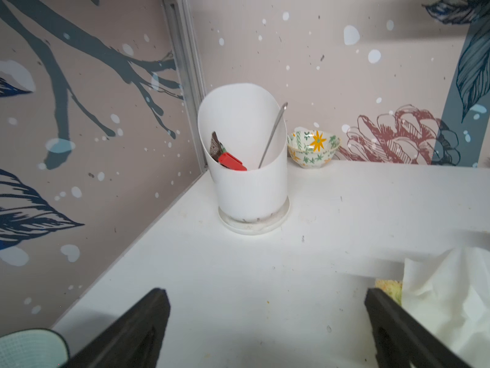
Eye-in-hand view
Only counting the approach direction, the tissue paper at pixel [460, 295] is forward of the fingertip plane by 36 millimeters.
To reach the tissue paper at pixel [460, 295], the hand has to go right.
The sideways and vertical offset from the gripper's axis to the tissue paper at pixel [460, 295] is 140 millimeters to the right and 50 millimeters down.
